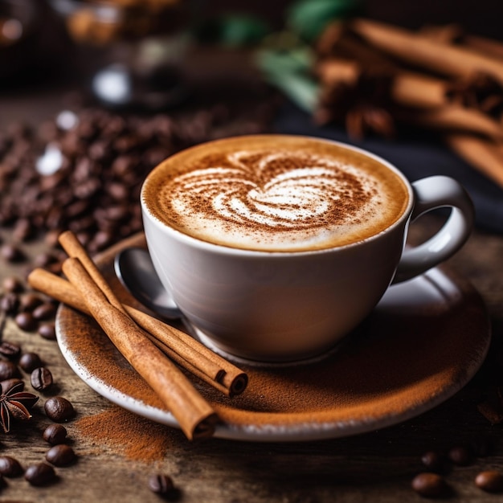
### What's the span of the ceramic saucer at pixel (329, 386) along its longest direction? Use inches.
approximately 5.6 in

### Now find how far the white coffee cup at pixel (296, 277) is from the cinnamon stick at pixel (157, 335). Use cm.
approximately 6.0 cm

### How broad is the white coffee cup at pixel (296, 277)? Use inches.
approximately 4.3 in

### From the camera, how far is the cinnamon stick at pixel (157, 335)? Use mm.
approximately 386 mm

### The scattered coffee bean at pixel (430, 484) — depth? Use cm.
approximately 34.6 cm

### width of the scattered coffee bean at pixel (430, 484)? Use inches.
approximately 0.3 in

